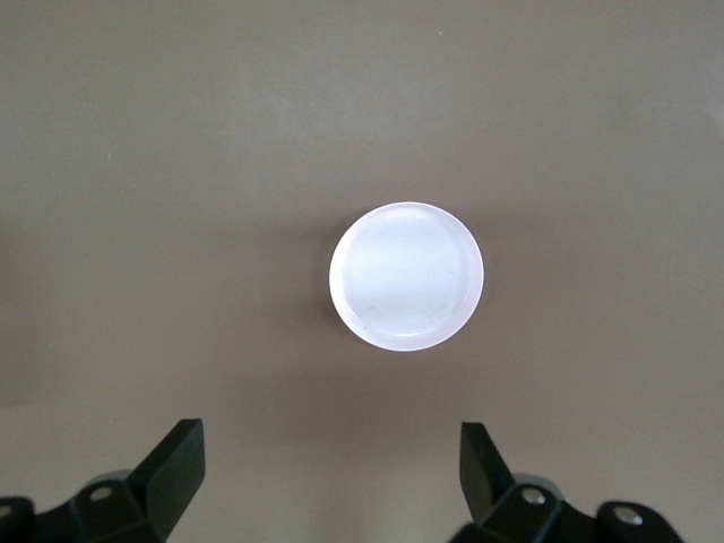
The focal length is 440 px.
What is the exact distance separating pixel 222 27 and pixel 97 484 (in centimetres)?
48.5

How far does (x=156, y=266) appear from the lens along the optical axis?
0.531 meters

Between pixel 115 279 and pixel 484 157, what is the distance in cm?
46.8

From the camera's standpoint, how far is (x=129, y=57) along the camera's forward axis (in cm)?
47.3

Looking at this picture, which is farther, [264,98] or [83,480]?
[83,480]

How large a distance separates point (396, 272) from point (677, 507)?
550 mm

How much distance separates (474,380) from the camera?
57.8cm

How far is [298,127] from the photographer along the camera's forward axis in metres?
0.496

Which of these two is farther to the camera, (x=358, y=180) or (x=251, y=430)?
(x=251, y=430)

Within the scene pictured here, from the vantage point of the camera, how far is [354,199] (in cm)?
51.7

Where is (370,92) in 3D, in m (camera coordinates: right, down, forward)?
(0.006, -0.203, 0.488)

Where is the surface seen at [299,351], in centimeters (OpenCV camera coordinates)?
(-8.4, 10.0, 56.3)

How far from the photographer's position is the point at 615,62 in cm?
48.6

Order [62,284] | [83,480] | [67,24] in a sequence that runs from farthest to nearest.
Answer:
[83,480] > [62,284] > [67,24]

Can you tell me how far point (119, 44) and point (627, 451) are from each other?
821 millimetres

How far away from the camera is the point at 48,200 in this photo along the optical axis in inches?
20.04

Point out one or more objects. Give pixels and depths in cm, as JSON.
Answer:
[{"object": "white plate", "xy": [407, 275], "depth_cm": 53.9}]

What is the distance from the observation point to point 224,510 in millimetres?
620
